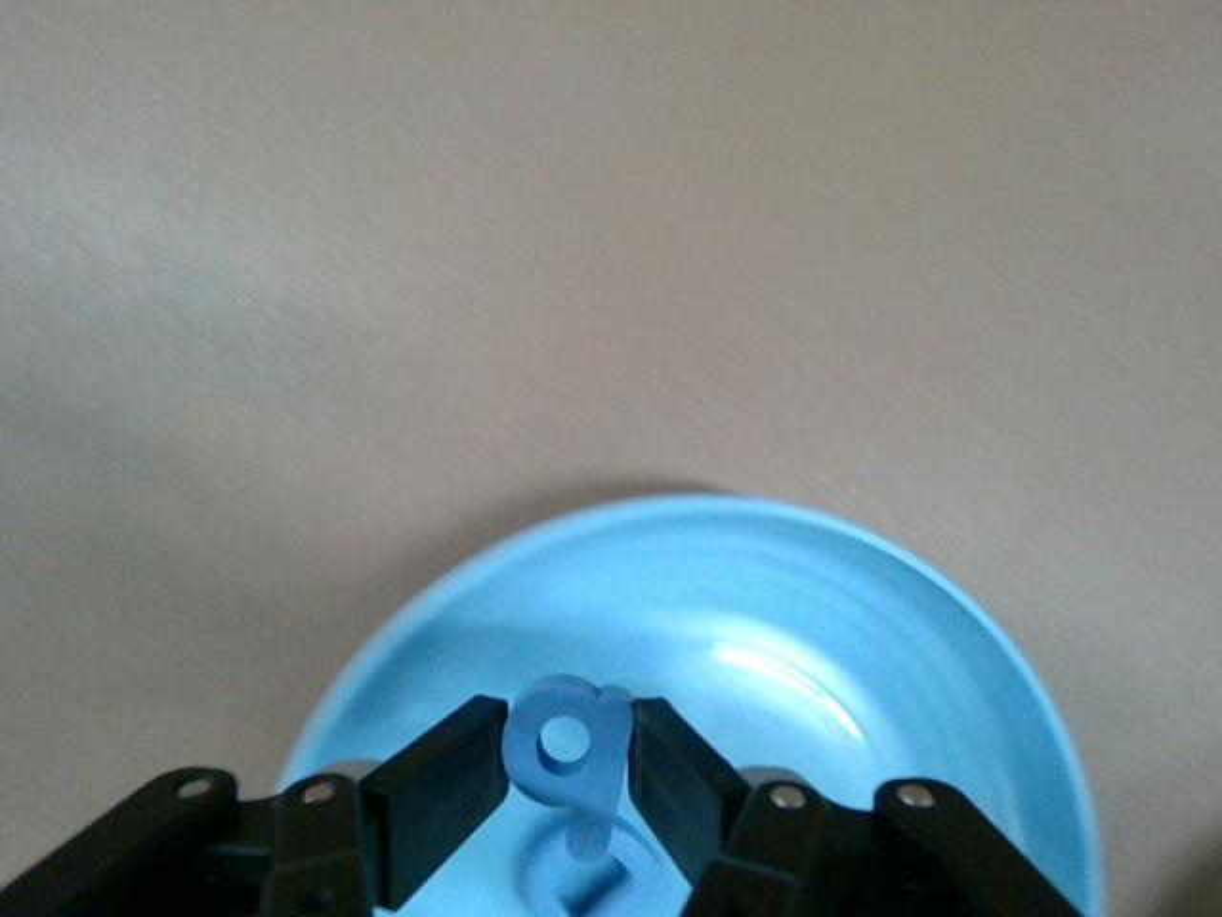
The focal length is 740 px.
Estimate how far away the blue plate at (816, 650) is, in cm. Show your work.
Actual size ≈ 16.2 cm
Opposite edges: (392, 620), (1064, 730)
Size in the image = √((1064 - 392)² + (730 - 620)²) = 681 px
Depth = focal length · actual size / size in the image = 740 · 16.2 / 681 = 17.6 cm
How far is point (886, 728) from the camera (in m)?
0.191
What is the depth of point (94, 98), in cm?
17.7
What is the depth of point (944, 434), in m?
0.202
